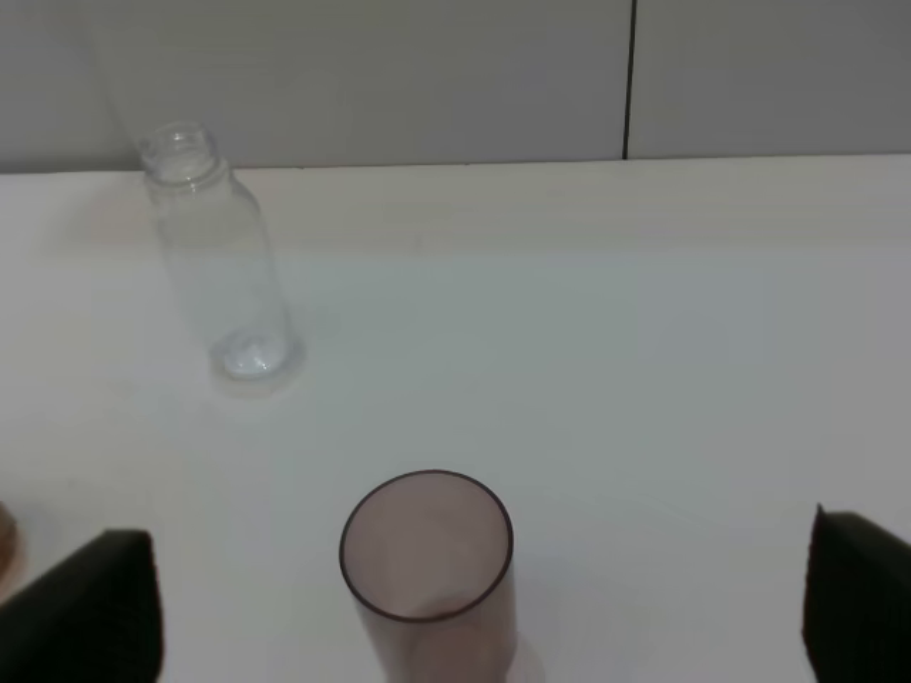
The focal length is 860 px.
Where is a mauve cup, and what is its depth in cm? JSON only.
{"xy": [424, 554], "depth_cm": 39.8}
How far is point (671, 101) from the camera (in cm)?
69.3
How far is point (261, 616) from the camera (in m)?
0.428
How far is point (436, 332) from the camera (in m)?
0.571
